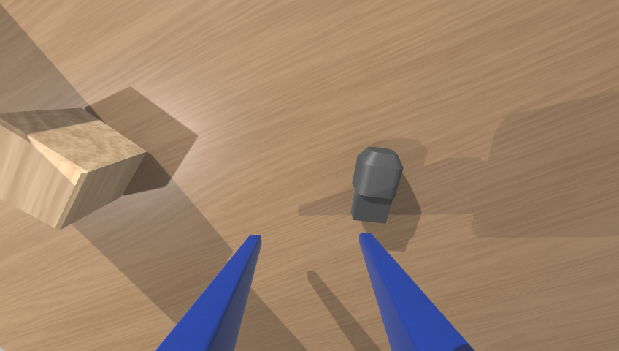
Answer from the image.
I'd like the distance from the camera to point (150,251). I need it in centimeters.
14.8 centimeters.

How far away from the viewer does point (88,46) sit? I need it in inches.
4.2 inches.

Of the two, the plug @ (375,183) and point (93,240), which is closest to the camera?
The plug @ (375,183).

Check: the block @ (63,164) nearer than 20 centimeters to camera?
Yes.

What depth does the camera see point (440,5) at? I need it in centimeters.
9.8 centimeters.

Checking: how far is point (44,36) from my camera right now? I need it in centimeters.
10.5 centimeters.

